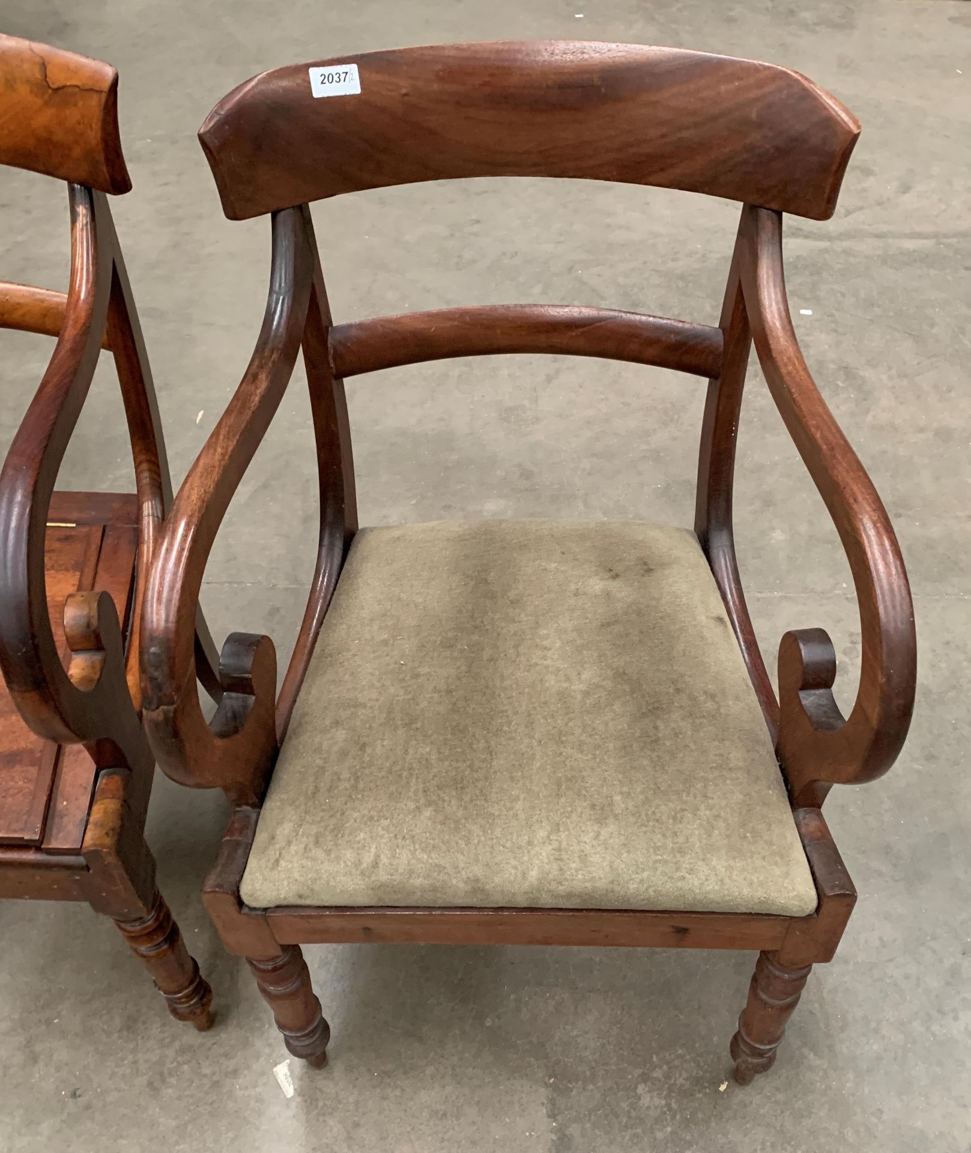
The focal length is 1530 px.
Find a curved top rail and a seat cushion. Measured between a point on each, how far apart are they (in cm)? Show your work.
Curved top rail: pixel (532, 124), depth ≈ 123.6 cm
Seat cushion: pixel (526, 734), depth ≈ 125.4 cm
Gap across the image ≈ 49.3 cm
Depth gap = 125.4 - 123.6 = 1.8 cm
Total distance = √(gap across the image² + depth gap²) = √(49.3² + 1.8²) = 49.3 cm
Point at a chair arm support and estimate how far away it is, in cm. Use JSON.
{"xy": [866, 557], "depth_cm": 107.6}
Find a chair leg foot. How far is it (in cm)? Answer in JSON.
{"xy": [170, 963], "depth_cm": 141.6}
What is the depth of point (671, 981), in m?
1.564
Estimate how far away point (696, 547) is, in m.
1.433
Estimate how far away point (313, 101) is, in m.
1.219
